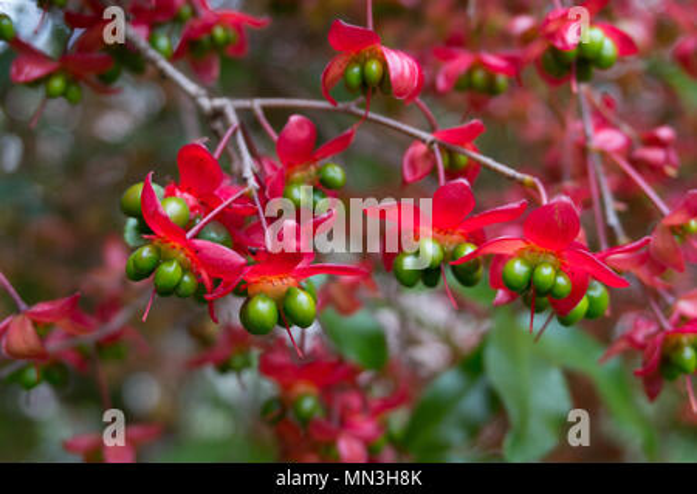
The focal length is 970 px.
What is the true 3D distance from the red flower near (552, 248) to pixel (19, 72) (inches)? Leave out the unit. 5.5
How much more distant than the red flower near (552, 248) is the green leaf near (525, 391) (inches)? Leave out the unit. 3.1
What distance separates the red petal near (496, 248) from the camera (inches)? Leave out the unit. 8.3
